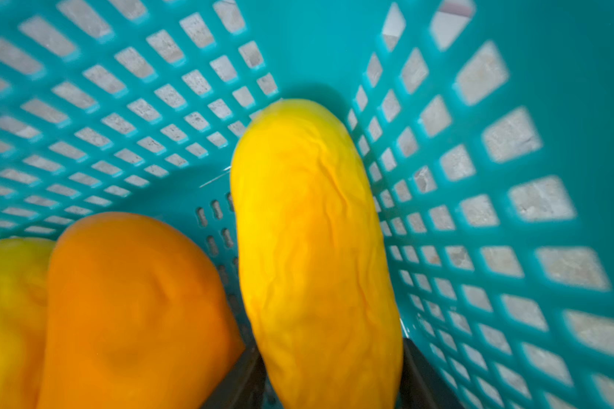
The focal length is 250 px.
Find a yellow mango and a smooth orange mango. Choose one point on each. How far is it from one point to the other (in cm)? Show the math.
Yellow mango: pixel (314, 234), depth ≈ 7.6 cm
Smooth orange mango: pixel (126, 313), depth ≈ 8.4 cm
Offset in the image plane ≈ 6.9 cm
Depth offset = 8.4 - 7.6 = 0.8 cm
Straight-line distance = sqrt(offset in the image plane^2 + depth offset^2) = sqrt(6.9^2 + 0.8^2) = 6.9 cm
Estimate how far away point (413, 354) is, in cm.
8.4
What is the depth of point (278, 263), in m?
0.075
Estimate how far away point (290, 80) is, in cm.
10.1
